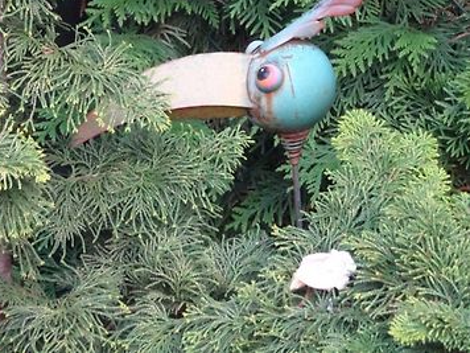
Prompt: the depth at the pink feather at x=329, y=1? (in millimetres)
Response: 1785 mm

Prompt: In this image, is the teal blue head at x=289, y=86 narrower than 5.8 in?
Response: Yes

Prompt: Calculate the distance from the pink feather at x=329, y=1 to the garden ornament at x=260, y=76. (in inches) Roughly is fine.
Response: 5 in

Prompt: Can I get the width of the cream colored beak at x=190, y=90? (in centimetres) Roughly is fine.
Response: 8 cm

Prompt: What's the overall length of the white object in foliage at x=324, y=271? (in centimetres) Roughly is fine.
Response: 7 cm

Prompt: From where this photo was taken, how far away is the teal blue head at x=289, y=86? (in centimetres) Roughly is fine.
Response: 175 cm

